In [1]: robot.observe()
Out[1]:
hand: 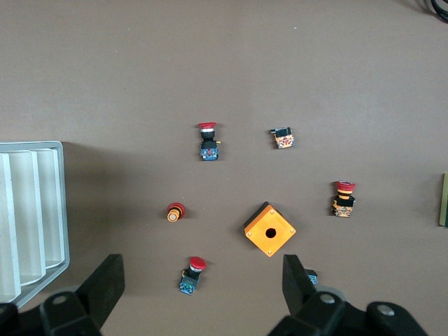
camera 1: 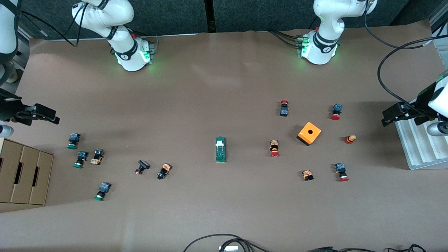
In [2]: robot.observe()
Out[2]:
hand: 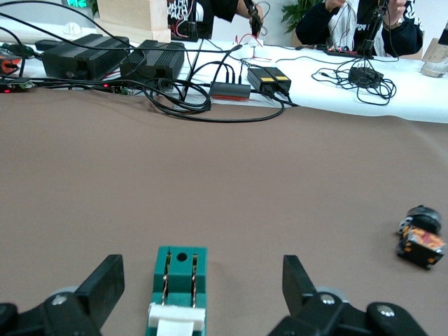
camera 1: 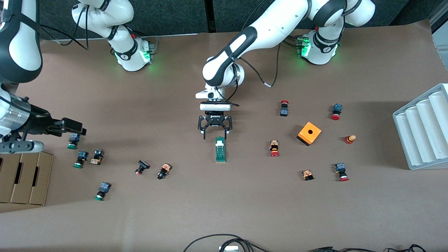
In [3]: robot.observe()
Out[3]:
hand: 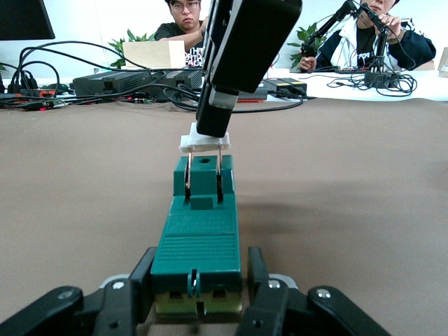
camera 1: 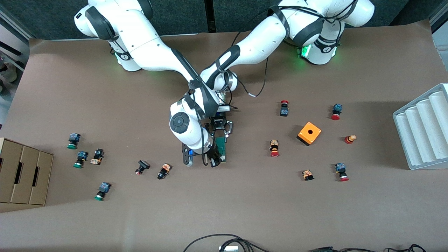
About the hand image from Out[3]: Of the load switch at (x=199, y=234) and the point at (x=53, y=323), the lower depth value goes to the point at (x=53, y=323).
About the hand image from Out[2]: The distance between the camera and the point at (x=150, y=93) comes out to 554mm.
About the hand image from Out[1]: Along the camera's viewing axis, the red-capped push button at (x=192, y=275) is 603mm out.
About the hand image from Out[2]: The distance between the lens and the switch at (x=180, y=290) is 212mm.
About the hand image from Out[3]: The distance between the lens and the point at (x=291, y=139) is 377mm.
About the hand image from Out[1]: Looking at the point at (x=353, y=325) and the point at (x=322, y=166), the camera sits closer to the point at (x=353, y=325).
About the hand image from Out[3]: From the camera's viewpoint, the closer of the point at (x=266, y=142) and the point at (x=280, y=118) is the point at (x=266, y=142).
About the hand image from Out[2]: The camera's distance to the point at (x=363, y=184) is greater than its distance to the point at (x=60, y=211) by 92mm.
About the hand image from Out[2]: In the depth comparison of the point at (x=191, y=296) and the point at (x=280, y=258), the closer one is the point at (x=191, y=296).
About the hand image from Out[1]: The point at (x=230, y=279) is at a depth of 627mm.
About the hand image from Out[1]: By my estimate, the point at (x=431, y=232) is 620mm from the camera.
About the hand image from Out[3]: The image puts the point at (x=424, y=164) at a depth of 293mm.
